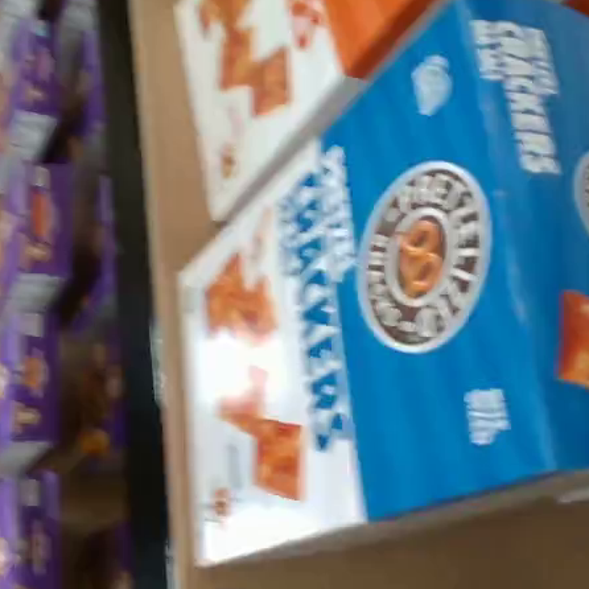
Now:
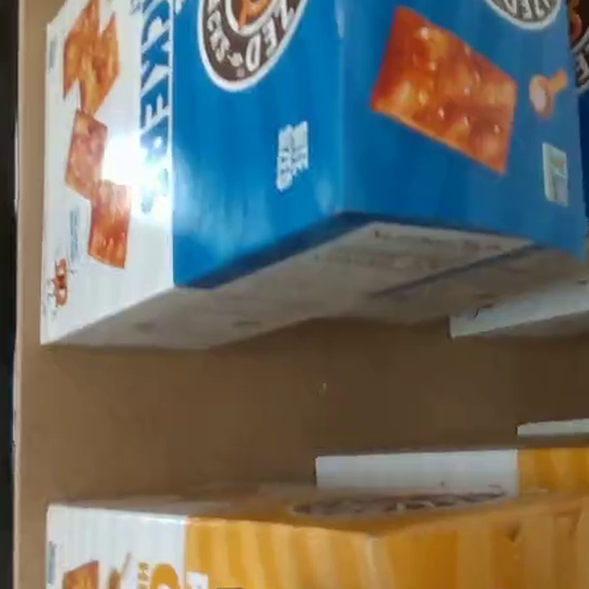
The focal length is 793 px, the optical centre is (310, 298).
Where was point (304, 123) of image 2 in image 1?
[497, 390]
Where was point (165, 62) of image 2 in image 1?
[326, 322]
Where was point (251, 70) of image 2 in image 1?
[427, 337]
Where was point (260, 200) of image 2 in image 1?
[455, 451]
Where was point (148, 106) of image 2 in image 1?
[313, 358]
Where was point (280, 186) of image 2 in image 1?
[476, 441]
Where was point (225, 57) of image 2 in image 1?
[395, 323]
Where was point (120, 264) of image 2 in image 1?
[297, 497]
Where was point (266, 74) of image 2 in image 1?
[444, 343]
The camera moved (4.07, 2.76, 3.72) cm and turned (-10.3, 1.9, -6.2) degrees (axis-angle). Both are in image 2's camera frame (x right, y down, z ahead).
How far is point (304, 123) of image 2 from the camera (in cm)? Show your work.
In image 1: (497, 390)
Lens distortion: small
With the camera's turn undone = (497, 390) rotated by (10.3, -1.9, 6.2) degrees = (465, 265)
Shift in x = 465 - 304 = 161 px
Pixels from centre = 465 - 310 = 155 px
Depth = (focal length * move right - pixels from centre * move ahead) / shift = (793 * 4.07 - 155 * 3.72) / 161 = (3227.51 - 576.6) / 161 = 2650.91 / 161 = 16.5 cm
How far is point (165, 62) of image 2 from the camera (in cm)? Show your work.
In image 1: (326, 322)
Lens distortion: small
With the camera's turn undone = (326, 322) rotated by (10.3, -1.9, 6.2) degrees = (305, 179)
Shift in x = 305 - 165 = 140 px
Pixels from centre = 305 - 310 = -5 px
Depth = (focal length * move right - pixels from centre * move ahead) / shift = (793 * 4.07 - (-5) * 3.72) / 140 = (3227.51 - (-18.6)) / 140 = 3246.11 / 140 = 23.2 cm
